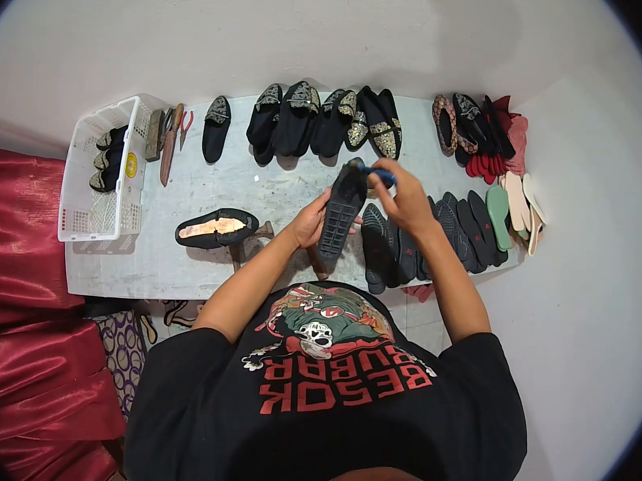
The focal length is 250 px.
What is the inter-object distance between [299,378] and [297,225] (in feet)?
1.025

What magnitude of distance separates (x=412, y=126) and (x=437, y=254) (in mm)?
598

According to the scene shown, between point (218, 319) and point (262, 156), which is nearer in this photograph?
point (218, 319)

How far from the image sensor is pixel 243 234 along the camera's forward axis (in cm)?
51.7

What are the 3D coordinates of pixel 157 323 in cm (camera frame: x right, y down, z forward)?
(-106.8, 55.2, 129.6)

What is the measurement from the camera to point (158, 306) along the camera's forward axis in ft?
4.283

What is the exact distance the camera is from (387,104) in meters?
0.722

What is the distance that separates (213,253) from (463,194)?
33.98 inches

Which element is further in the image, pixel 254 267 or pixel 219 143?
pixel 219 143

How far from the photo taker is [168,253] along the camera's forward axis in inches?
26.73

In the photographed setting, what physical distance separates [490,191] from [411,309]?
3.229 feet

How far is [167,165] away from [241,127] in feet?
0.913

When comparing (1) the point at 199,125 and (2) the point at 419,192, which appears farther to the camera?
(1) the point at 199,125

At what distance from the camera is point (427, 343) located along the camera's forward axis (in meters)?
1.439

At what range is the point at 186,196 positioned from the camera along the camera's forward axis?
2.240 ft

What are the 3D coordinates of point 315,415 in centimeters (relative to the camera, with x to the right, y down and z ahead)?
(-0.3, 15.2, 17.6)

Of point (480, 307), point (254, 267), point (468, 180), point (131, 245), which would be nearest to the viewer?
point (480, 307)

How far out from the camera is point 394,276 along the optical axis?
0.724 m

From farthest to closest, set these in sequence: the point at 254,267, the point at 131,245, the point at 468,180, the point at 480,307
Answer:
the point at 468,180 > the point at 131,245 > the point at 254,267 > the point at 480,307

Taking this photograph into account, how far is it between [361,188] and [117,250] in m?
0.824

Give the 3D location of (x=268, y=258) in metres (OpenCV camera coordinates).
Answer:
(-0.097, 0.034, 0.456)

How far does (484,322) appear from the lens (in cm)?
34.6

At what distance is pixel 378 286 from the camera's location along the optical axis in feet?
2.396
